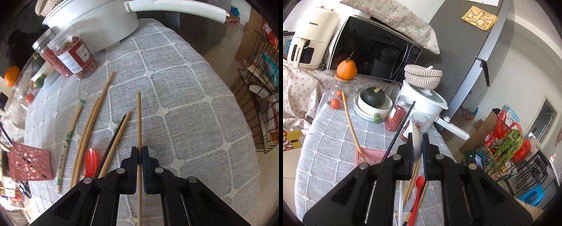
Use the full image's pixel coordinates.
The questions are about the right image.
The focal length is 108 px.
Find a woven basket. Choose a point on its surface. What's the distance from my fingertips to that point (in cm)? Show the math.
Where the fingertips would meet: at (417, 137), depth ≈ 13.1 cm
Woven basket: at (423, 75), depth ≈ 40.7 cm
Ahead = object depth - fingertip depth = 40.7 - 13.1 = 27.6 cm
Right of the fingertips ≈ 2.3 cm
Down from the fingertips ≈ -17.0 cm
Distance = √(ahead² + right² + down²) = √(27.6² + 2.3² + (-17.0)²) = 32.5 cm
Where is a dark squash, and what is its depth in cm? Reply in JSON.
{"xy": [373, 97], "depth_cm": 38.4}
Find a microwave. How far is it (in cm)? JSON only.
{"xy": [373, 50], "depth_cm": 40.5}
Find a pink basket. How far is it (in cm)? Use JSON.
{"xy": [371, 155], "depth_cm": 20.2}
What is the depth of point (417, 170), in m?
0.321
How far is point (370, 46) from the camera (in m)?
0.381
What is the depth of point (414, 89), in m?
0.422
